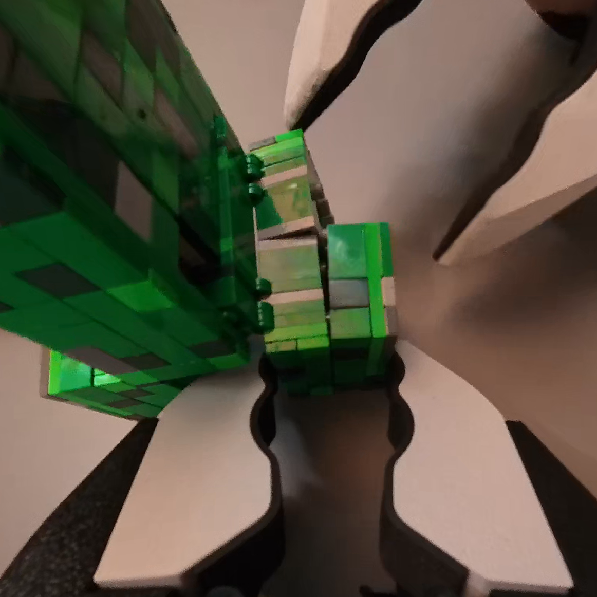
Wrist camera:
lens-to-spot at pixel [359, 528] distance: 119 mm
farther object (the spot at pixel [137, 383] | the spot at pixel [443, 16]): the spot at pixel [443, 16]
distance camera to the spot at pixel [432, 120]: 188 mm
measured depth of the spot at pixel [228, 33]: 249 mm
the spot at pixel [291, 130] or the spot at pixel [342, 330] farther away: the spot at pixel [291, 130]
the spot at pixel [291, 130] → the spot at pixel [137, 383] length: 82 mm
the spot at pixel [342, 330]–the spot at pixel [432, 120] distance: 129 mm
